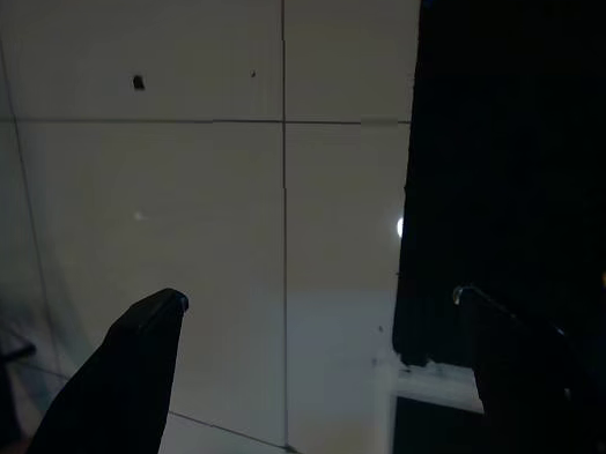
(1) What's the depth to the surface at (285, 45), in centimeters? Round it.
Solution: About 56 cm.
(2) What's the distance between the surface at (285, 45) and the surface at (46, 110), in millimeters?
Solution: About 461 mm.
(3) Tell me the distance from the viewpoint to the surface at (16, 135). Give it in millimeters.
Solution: About 806 mm.
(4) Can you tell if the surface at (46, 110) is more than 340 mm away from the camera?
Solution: Yep.
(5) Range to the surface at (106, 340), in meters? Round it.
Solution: About 0.08 m.
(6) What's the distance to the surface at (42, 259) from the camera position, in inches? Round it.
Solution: About 33 in.
